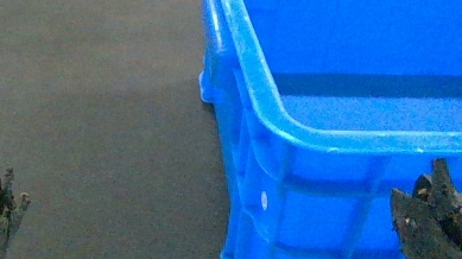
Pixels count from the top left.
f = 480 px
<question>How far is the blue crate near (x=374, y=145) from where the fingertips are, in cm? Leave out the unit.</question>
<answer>12.5</answer>
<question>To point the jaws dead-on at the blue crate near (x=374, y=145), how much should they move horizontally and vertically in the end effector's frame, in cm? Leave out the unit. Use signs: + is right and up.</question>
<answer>7.7, -5.3</answer>
